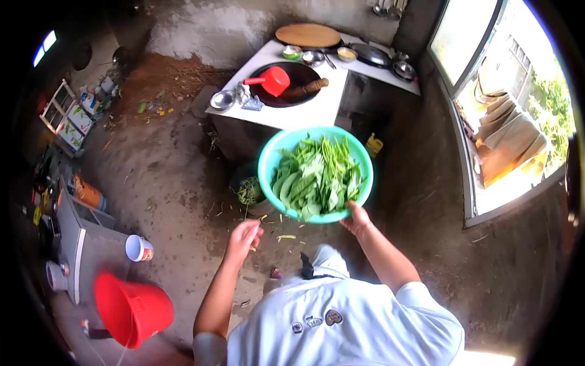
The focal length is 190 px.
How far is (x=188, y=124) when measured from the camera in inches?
70.05

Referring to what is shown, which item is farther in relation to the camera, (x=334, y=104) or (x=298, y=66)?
(x=298, y=66)

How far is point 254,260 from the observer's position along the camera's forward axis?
1.266 m

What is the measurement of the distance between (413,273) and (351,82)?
4.013ft

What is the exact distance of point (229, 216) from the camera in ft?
4.723

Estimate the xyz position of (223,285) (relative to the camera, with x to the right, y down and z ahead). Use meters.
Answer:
(-0.158, 0.233, 0.338)

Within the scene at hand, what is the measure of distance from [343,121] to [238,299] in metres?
1.772

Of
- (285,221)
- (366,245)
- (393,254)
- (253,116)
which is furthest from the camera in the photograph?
(285,221)

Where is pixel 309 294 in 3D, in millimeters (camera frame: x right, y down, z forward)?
(22, 194, 269)

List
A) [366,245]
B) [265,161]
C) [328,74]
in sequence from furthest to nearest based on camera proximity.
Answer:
[328,74]
[265,161]
[366,245]

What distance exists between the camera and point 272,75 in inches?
37.39

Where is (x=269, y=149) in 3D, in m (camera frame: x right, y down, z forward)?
(-0.091, -0.099, 0.625)

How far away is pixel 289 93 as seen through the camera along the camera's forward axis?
1.049 metres

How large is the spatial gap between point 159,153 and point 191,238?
3.359ft

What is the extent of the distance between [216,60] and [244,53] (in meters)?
0.362

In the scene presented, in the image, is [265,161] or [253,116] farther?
[253,116]

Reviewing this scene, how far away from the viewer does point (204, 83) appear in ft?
6.319

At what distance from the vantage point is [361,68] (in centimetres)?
108.8

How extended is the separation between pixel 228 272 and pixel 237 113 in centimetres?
76.6

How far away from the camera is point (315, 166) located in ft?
1.842

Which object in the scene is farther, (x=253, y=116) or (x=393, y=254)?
(x=253, y=116)

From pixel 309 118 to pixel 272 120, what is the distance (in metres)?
0.183

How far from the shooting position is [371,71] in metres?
1.097
